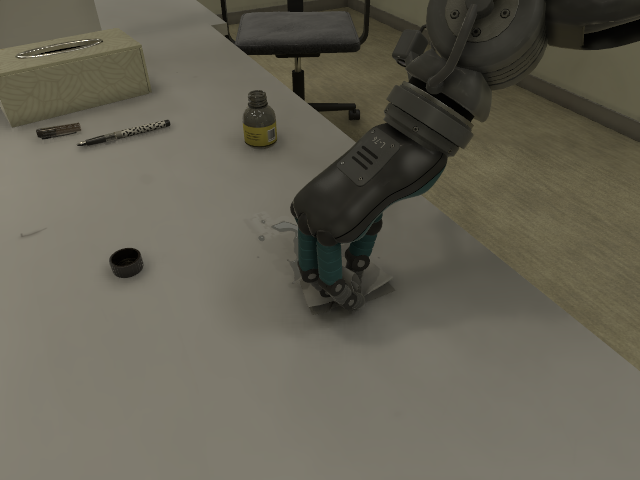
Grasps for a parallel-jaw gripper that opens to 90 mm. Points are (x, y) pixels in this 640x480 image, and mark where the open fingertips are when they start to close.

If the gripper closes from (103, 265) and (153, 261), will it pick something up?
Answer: Yes

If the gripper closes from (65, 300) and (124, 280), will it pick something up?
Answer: No

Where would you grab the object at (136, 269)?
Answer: [[99, 274], [155, 258]]

